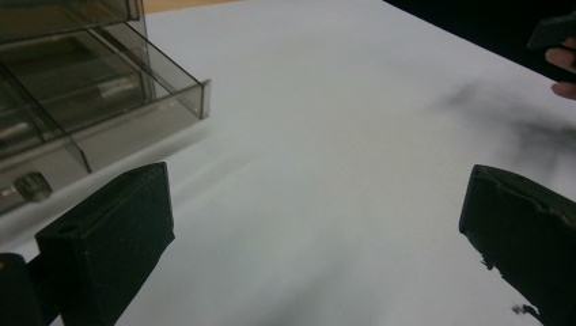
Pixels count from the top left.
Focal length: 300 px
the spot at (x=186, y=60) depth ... 30 centimetres.
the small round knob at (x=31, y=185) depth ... 13 centimetres.
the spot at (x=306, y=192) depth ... 22 centimetres.
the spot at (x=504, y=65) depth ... 47 centimetres.
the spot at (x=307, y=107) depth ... 29 centimetres.
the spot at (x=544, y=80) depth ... 46 centimetres.
